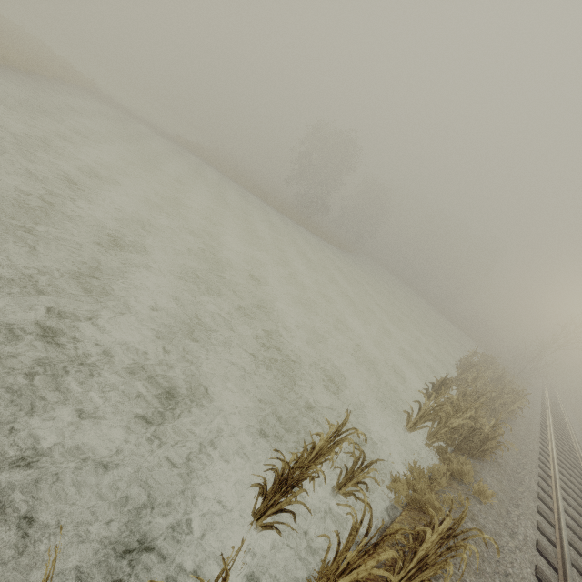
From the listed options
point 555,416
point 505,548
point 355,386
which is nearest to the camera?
point 505,548

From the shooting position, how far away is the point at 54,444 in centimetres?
361

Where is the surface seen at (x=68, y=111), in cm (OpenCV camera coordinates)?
(-1240, -1002, 1623)

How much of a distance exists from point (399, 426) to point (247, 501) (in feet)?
20.6

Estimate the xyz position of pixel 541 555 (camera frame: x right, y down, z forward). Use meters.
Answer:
(5.21, 5.49, 6.05)

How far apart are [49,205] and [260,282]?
23.6 ft

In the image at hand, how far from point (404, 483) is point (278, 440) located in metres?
2.95

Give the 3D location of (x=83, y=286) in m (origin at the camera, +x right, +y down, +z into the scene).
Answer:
(-4.35, -0.09, 6.09)

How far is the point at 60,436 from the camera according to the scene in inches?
147

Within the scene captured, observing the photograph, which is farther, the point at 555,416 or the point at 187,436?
the point at 555,416

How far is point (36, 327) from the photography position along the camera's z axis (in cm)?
473

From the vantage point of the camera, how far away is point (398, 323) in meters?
22.0

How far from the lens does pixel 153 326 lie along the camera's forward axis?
6.34m

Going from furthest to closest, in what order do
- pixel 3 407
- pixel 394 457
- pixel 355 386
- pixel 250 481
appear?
1. pixel 355 386
2. pixel 394 457
3. pixel 250 481
4. pixel 3 407

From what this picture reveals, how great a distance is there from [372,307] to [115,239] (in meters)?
17.1

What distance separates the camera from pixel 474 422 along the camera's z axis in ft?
30.3

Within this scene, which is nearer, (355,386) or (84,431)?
(84,431)

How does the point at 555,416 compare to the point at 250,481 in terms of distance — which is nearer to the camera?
the point at 250,481
